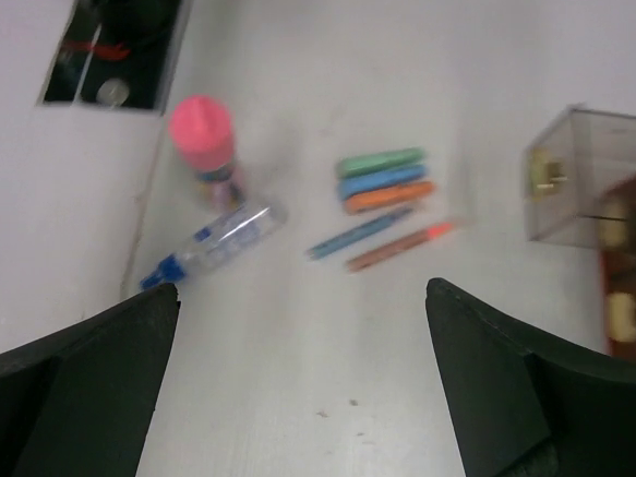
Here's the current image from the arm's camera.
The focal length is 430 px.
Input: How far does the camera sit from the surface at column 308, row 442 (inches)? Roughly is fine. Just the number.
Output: 14
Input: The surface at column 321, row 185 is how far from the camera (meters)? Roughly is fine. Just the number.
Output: 0.41
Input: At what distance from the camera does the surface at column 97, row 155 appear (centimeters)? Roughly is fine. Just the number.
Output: 41
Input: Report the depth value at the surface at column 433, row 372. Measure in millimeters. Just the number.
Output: 366
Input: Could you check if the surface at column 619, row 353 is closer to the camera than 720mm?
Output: yes
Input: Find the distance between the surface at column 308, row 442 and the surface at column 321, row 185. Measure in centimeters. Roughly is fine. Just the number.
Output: 22
